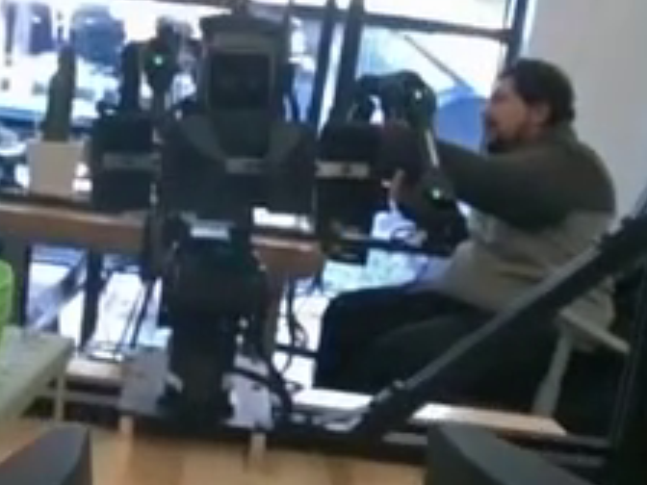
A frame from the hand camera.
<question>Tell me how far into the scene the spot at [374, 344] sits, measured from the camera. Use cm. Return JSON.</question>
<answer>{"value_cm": 233.4}</answer>
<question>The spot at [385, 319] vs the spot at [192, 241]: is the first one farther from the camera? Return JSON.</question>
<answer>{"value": true}</answer>
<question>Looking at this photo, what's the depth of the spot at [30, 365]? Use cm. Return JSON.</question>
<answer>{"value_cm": 43.1}</answer>
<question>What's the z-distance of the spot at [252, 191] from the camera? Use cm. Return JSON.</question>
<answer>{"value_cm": 59.6}</answer>
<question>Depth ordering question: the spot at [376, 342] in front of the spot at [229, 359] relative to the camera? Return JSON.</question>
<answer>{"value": false}</answer>
